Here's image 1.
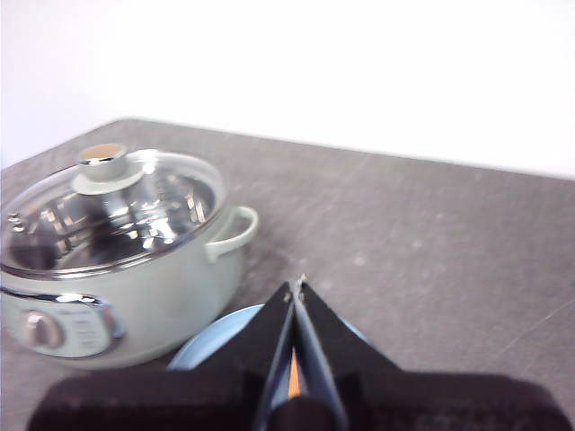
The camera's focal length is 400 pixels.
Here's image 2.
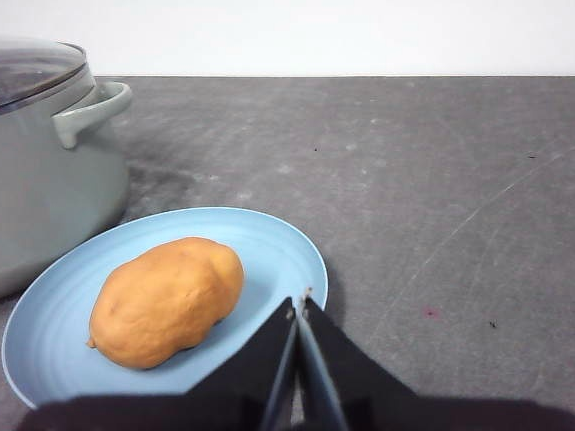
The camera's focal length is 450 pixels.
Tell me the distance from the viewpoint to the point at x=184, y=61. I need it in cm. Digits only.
82.1
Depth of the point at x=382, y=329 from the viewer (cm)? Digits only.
28.3
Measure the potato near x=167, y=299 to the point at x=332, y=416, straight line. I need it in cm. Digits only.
18.4
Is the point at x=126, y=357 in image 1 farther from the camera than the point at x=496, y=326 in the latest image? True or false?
true
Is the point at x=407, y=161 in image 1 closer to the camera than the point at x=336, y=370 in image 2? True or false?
false
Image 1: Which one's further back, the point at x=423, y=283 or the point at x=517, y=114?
point at x=517, y=114
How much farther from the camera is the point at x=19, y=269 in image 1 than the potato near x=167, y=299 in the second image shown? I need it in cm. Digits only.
9.4
